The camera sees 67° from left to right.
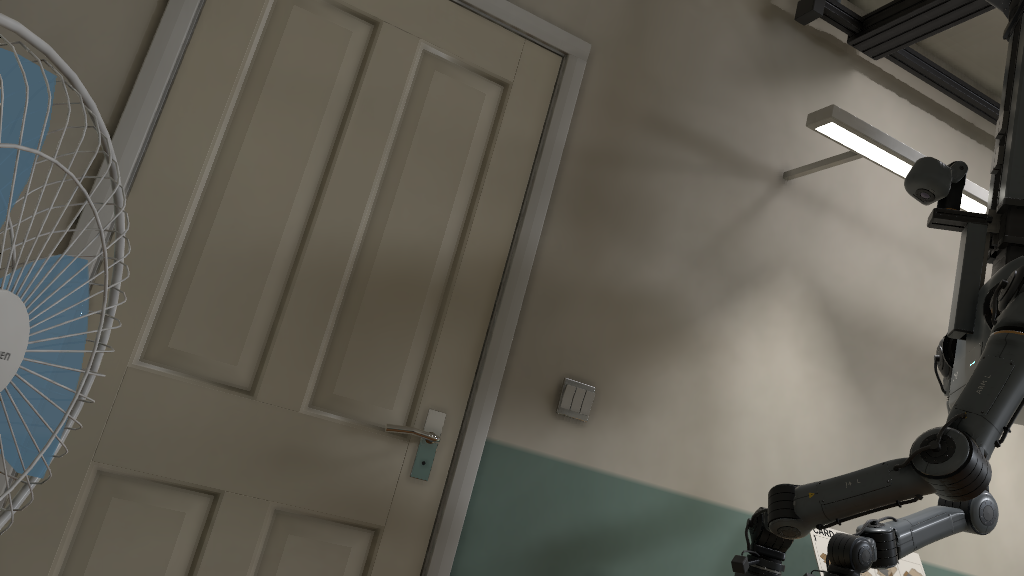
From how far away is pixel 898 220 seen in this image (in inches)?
91.96

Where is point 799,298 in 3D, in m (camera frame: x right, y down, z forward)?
(0.799, 0.029, 2.142)

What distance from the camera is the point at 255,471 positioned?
1516 mm

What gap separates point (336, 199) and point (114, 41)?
51.1cm

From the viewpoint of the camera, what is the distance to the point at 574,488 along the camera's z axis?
1.798 m

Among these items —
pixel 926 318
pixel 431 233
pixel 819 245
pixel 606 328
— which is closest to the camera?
pixel 431 233

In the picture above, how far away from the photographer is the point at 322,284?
1.606m

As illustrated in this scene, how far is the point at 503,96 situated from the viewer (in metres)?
1.833

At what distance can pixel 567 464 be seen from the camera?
1.797 m

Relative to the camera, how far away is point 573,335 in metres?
1.837

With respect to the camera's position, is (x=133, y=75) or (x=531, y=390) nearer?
(x=133, y=75)

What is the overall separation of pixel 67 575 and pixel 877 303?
2121 millimetres

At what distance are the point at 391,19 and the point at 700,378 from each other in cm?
115.2

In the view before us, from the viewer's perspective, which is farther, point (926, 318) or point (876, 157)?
point (926, 318)

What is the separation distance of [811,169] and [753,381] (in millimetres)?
588

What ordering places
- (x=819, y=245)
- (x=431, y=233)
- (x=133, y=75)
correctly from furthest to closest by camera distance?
(x=819, y=245)
(x=431, y=233)
(x=133, y=75)

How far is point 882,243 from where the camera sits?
2298 millimetres

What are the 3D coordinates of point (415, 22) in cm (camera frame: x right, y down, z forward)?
(-21.9, -60.3, 175.1)

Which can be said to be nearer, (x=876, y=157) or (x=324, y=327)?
(x=324, y=327)

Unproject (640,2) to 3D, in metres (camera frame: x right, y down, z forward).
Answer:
(0.337, -0.748, 2.017)

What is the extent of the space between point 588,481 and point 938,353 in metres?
0.869

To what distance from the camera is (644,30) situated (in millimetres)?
2014

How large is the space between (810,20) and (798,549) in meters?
1.440
